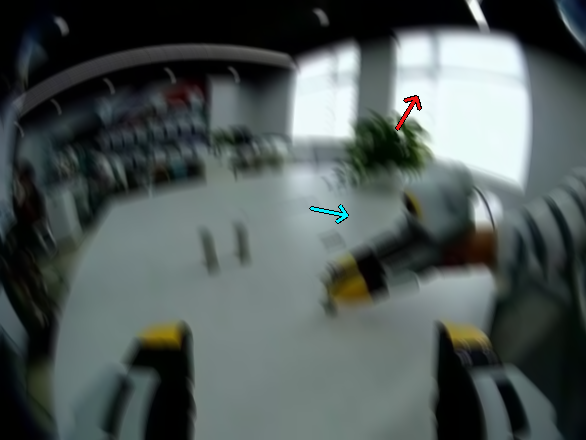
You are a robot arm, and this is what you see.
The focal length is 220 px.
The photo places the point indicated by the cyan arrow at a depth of 0.593 meters.
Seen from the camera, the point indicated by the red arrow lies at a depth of 2.027 meters.
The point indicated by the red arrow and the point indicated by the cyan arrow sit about 2.475 meters from each other.
